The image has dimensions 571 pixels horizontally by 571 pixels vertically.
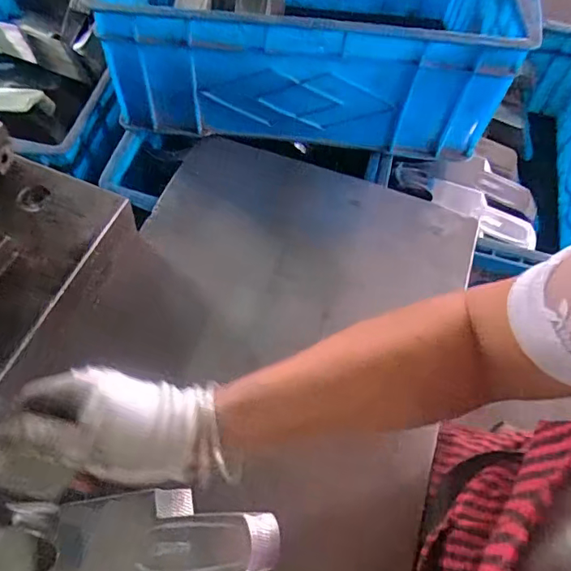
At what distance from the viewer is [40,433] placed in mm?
281

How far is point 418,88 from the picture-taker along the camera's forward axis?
520 mm

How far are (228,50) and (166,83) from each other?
90 mm

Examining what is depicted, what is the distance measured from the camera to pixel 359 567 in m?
0.447

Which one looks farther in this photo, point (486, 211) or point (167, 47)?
point (486, 211)

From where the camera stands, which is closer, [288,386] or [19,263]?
[288,386]

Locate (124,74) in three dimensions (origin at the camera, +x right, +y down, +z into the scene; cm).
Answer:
(-18.1, -23.7, 53.6)

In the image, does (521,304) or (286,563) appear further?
(286,563)

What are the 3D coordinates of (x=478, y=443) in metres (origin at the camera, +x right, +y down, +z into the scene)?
(0.166, 0.134, 0.459)

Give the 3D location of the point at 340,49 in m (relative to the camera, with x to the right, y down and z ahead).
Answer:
(0.054, -0.235, 0.484)

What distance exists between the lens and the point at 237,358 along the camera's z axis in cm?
49.5

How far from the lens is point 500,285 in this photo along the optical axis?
0.350 m

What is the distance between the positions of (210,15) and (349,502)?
1.522 ft

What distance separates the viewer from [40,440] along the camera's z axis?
0.918 feet

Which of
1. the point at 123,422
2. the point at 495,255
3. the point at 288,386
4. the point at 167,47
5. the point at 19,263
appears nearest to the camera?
the point at 123,422

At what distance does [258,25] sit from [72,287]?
30.5 centimetres

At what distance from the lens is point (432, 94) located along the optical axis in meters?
0.527

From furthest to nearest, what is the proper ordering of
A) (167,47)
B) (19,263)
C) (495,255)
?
(495,255), (167,47), (19,263)

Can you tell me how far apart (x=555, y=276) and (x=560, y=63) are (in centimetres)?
67.8

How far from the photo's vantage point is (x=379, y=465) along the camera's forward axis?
466mm

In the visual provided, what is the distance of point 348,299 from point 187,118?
28.6 cm

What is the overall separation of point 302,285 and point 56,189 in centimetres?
26.7

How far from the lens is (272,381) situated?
0.318 metres
